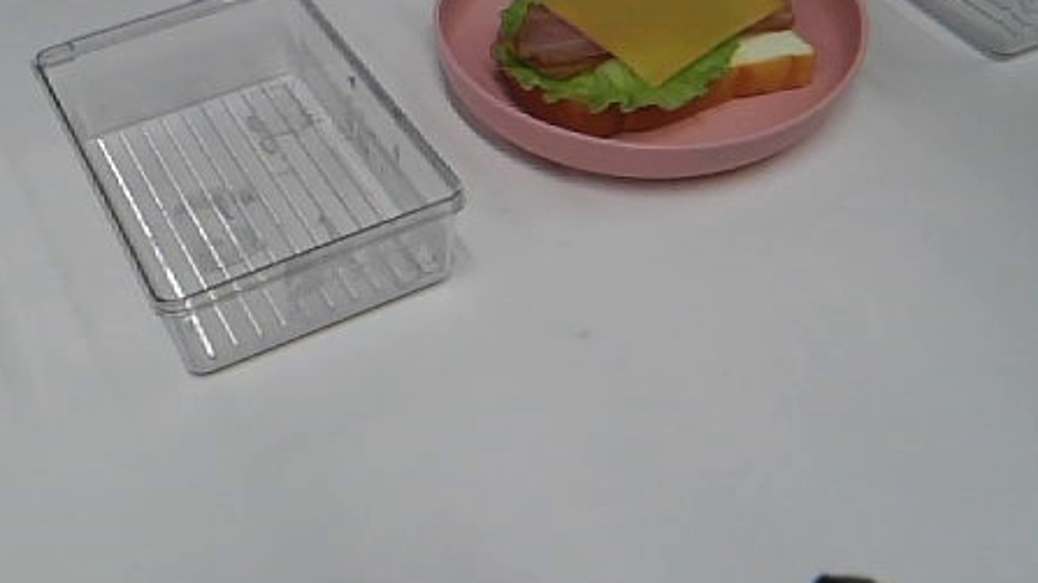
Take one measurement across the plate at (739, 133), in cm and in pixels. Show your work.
True size ≈ 20.3 cm
Opposite edges: (437, 39), (865, 39)
Size in the image = 865 − 437 = 428 px
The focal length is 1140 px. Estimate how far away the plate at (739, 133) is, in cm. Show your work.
Distance = focal length × true size / size in the image = 1140 × 20.3 / 428 = 54.1 cm
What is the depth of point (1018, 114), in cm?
54.9
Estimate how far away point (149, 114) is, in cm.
57.9
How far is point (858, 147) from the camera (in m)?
0.540
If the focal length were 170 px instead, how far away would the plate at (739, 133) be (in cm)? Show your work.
Distance = focal length × true size / size in the image = 170 × 20.3 / 428 = 8.1 cm
